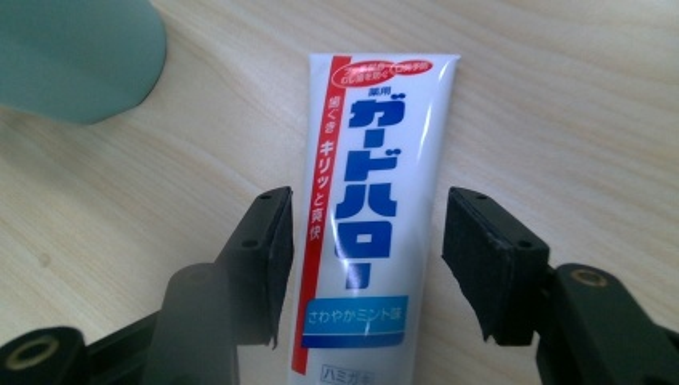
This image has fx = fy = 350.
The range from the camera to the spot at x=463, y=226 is 8.5 cm.
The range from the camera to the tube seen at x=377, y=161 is 12.1 cm.
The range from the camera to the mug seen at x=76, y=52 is 12.1 cm.
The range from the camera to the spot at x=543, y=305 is 6.8 cm.
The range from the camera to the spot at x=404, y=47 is 15.1 cm.
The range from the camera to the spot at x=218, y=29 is 16.3 cm.
